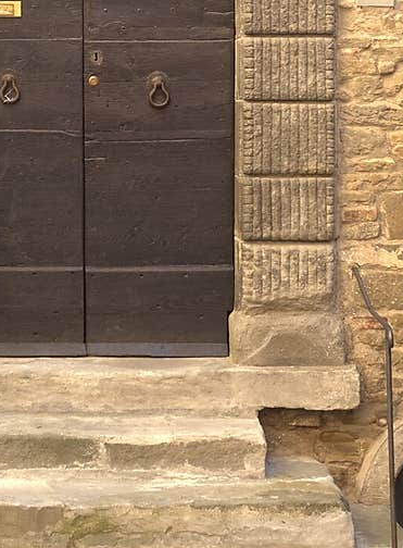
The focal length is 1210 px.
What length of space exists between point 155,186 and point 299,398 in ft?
4.11

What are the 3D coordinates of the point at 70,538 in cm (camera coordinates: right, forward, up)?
(-55, 515, -110)

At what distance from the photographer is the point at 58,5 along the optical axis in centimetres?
595

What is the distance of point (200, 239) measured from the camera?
616cm

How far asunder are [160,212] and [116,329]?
0.63 metres

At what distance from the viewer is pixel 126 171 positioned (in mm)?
6083

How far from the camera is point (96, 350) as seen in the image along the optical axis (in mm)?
6121

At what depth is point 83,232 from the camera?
6.11m

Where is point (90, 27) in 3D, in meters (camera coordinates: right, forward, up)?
(-0.55, 5.98, 1.23)

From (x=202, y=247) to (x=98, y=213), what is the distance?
1.82 feet

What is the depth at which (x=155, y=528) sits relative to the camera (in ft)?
17.1

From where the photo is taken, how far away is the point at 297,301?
6007 mm

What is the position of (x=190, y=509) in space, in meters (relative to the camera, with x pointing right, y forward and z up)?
(-0.05, 5.23, -0.99)

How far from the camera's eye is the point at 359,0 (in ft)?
19.5

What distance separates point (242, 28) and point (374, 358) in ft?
5.70

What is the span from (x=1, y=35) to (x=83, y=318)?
1.49 meters

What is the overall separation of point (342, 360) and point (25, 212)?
1.73 m

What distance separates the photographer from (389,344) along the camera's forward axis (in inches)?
205

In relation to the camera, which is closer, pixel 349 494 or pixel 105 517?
pixel 105 517
